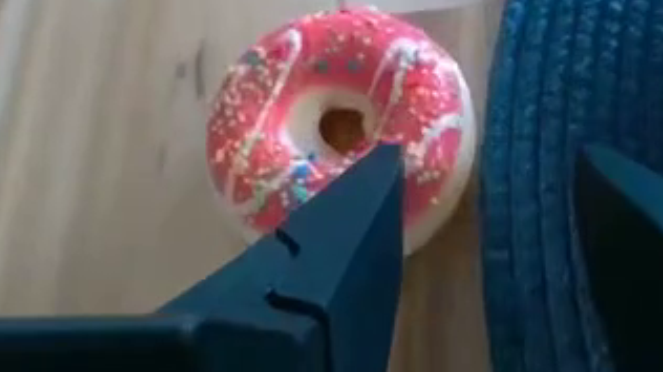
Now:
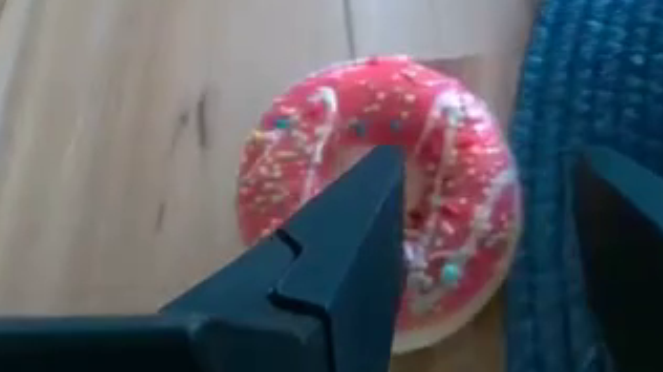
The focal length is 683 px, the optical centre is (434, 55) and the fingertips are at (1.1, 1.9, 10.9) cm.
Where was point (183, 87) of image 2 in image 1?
[181, 42]
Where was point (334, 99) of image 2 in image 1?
[299, 40]
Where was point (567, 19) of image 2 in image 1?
out of view
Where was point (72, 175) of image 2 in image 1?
[79, 123]
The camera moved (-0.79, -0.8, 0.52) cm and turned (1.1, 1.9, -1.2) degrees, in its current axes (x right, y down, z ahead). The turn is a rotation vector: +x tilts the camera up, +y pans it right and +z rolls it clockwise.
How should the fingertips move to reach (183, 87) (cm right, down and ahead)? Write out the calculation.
In image 1: (181, 42)
Lens distortion: small
With the camera's turn undone = (181, 42) rotated by (-1.1, -1.9, 1.2) degrees = (155, 49)
Parallax in y = 49 - 87 = -38 px
Pixels from centre = 49 - 55 = -6 px
Depth = (focal length * move down - pixels from centre * move ahead) / parallax = (683 * (-0.8) - (-6) * 0.52) / (-38) = (-546.4 - (-3.12)) / (-38) = -543.28 / (-38) = 14.3 cm
Right of the camera = (x - centre x) * depth / focal length = (183 - 434) * 14.3 / 683 = -5.3 cm
Down from the camera = (y - centre y) * depth / focal length = (87 - 55) * 14.3 / 683 = 0.7 cm
From the fingertips = (right, down, depth) - fingertips = (-5.3, 0.7, 14.3) - (1.1, 1.9, 10.9) = (-6.4, -1.2, 3.4) cm
Between the fingers? no
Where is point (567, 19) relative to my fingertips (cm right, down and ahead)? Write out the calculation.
In image 1: out of view, so can't triangulate
Depth: about 14.7 cm
Right of the camera = (x - centre x) * depth / focal length = (567 - 434) * 14.7 / 683 = 2.9 cm
Down from the camera = (y - centre y) * depth / focal length = (19 - 55) * 14.7 / 683 = -0.8 cm
From the fingertips = (right, down, depth) - fingertips = (2.9, -0.8, 14.7) - (1.1, 1.9, 10.9) = (1.8, -2.7, 3.8) cm
Between the fingers? no
